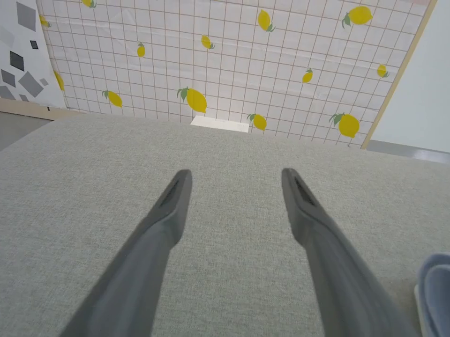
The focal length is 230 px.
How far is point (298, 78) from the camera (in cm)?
80.3
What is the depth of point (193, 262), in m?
0.189
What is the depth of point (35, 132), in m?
0.362
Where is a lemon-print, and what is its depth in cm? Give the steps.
Location: (196, 99)
Edges: (182, 88), (206, 108)
Apparent span = sqrt((206 - 182)**2 + (108 - 88)**2) = 31 px
Real span ~ 12.0 cm
Depth = focal length * real span / apparent span = 230 * 12.0 / 31 = 89.0 cm
